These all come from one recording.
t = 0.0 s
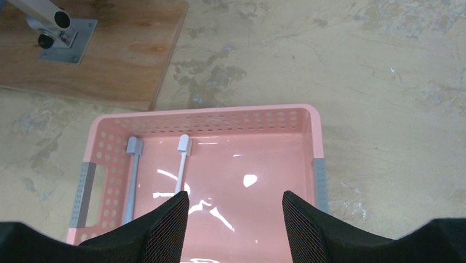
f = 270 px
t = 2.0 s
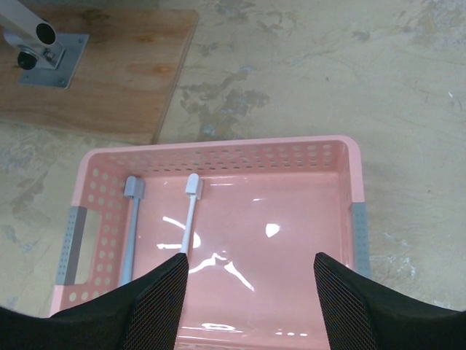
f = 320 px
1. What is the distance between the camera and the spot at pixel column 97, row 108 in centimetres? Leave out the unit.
47.5
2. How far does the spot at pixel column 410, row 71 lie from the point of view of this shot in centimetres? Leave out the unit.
37.6
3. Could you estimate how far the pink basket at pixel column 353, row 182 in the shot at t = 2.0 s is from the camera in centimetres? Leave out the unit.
27.4
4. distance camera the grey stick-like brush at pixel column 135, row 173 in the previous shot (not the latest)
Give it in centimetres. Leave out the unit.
41.0
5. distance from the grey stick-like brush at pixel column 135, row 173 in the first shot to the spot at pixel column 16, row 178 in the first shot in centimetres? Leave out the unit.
22.9
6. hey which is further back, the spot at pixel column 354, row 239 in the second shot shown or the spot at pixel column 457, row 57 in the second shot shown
spot at pixel column 457, row 57 in the second shot shown
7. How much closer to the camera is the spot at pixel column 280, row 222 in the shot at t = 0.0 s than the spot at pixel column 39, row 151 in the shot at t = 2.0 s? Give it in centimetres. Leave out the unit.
14.7
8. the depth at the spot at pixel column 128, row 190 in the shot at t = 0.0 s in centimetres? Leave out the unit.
40.3
